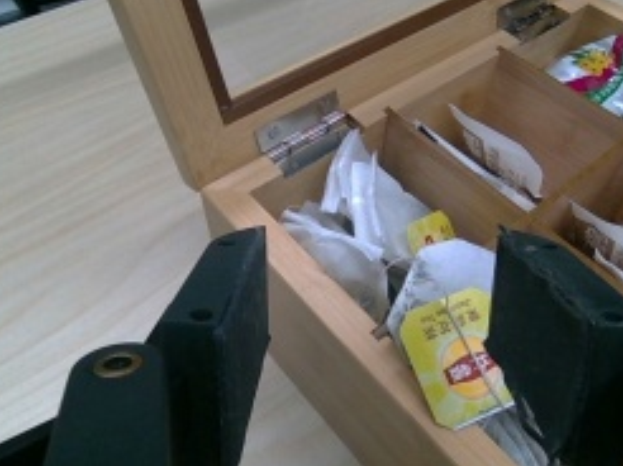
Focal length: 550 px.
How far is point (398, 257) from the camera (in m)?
0.183
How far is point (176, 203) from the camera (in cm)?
28.4
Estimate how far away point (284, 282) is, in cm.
17.1
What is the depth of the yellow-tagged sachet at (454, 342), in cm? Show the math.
Actual size ≈ 3.2 cm
Edges: (438, 302), (484, 414)
Size in pixels = √((484 - 438)² + (414 - 302)²) = 121 px
Distance = focal length · actual size / size in pixels = 550 · 3.2 / 121 = 14.5 cm
